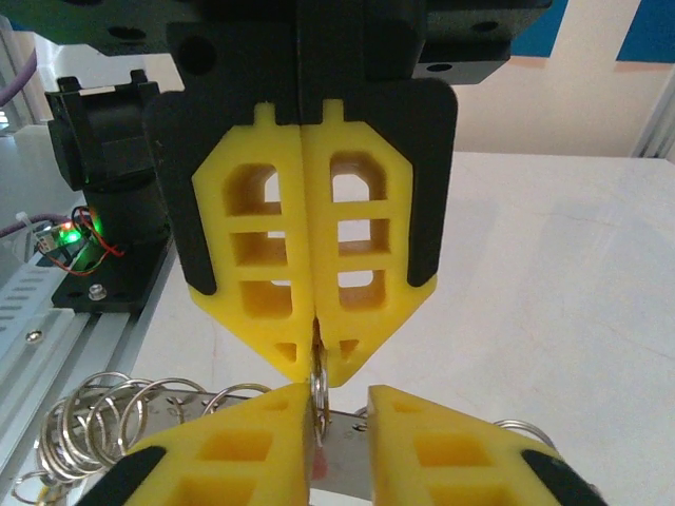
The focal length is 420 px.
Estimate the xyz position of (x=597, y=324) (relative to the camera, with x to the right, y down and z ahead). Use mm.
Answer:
(221, 60, 346)

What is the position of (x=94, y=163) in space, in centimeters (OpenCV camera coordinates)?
(-17.5, -6.5, 29.9)

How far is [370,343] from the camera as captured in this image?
9.3 cm

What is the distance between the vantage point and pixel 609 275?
0.40 meters

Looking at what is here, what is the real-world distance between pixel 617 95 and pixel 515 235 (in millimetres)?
414

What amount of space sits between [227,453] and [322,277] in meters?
0.04

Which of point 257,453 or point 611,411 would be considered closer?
point 257,453

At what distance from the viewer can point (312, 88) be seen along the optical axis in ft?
0.22

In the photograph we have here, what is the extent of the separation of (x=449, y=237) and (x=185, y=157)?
39.5cm

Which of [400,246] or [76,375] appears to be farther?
[76,375]

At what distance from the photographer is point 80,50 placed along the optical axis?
278 mm

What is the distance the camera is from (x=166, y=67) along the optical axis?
0.59 m

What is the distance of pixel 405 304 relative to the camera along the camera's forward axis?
3.47 inches

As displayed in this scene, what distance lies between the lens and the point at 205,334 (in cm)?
31.2

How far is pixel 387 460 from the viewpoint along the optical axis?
65mm

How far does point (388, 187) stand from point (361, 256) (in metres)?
0.01

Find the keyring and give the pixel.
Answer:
[319, 385]

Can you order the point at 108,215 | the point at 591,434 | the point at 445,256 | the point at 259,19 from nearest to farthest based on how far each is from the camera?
the point at 259,19
the point at 591,434
the point at 108,215
the point at 445,256
